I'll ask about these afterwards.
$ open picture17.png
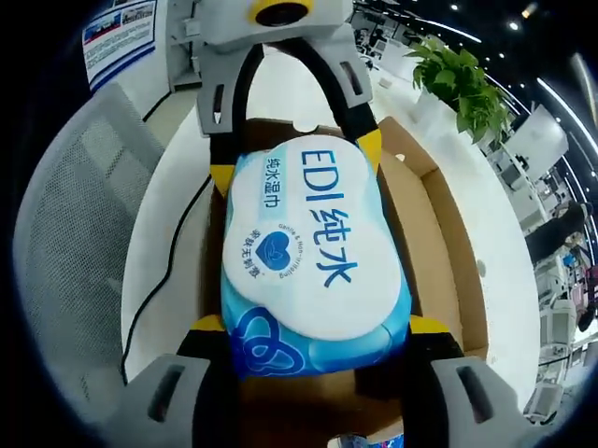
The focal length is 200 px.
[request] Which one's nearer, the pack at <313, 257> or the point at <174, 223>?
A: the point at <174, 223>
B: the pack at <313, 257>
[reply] B
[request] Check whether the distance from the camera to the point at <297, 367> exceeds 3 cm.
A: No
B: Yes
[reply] B
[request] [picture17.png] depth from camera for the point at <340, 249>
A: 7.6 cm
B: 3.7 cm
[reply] A
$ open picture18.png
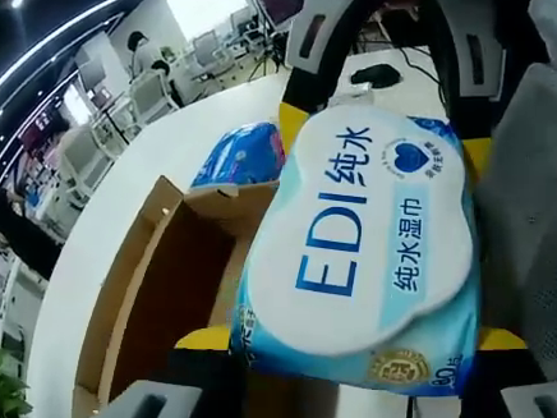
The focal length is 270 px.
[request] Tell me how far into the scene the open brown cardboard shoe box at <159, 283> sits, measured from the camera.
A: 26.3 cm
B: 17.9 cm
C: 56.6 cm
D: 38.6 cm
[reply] A
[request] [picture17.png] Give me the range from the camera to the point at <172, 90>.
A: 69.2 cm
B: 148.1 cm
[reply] B
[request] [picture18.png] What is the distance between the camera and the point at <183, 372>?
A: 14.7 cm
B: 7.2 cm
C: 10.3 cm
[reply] B
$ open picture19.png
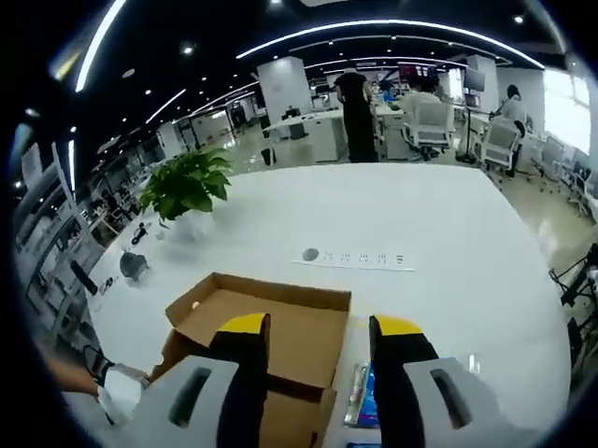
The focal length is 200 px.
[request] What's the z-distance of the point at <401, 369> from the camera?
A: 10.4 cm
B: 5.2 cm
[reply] B
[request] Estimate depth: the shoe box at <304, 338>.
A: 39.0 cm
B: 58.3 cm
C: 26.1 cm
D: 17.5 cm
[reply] C
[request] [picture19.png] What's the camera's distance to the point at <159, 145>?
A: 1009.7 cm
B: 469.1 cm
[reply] B
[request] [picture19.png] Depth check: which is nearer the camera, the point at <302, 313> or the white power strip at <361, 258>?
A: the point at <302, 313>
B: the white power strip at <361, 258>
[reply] A
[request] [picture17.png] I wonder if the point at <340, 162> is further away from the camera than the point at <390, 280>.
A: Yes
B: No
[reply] A
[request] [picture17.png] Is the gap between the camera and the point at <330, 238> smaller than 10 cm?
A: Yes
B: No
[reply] A
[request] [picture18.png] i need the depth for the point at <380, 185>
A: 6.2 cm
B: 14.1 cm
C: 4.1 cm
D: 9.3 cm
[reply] D
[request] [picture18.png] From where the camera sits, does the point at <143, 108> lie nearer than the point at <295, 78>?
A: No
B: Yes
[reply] A
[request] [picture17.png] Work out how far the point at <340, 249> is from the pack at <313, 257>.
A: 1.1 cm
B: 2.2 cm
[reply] A
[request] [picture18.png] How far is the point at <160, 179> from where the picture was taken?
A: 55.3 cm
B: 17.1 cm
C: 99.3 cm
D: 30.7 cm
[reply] D
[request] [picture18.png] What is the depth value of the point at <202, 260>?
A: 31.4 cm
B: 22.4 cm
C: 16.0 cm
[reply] A
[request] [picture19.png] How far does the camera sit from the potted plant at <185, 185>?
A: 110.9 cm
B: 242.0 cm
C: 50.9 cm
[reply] C
